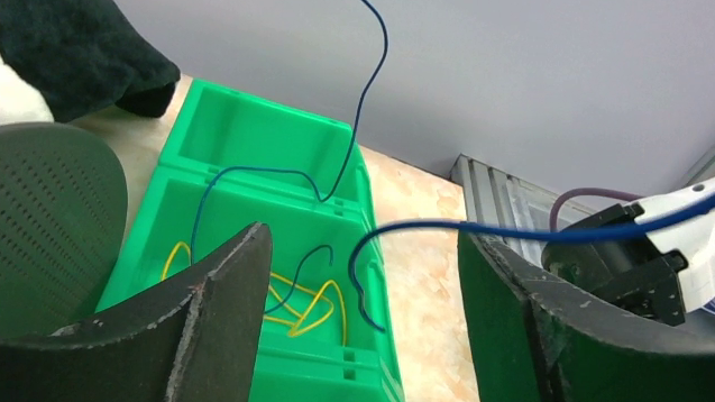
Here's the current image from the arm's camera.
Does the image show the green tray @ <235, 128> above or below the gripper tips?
above
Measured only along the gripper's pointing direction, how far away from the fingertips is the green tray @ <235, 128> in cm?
22.3cm
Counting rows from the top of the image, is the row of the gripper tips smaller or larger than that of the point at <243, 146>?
larger
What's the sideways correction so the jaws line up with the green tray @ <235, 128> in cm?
11.3cm to the left
